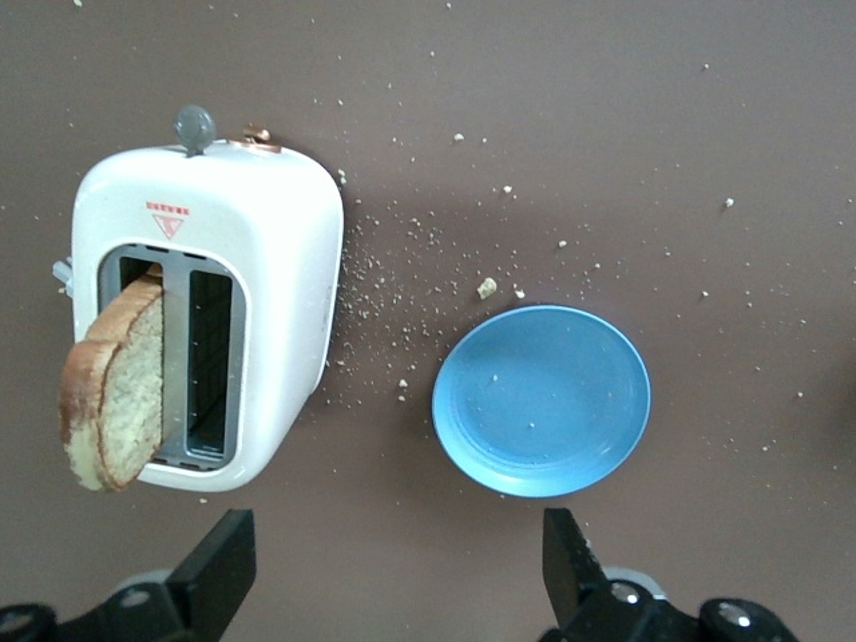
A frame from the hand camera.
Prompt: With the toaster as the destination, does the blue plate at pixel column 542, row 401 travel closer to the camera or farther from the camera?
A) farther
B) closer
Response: B) closer

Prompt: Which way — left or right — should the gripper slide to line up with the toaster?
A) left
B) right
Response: A) left

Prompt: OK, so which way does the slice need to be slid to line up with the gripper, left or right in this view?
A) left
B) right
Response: B) right

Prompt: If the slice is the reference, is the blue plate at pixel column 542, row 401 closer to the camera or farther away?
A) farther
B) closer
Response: A) farther

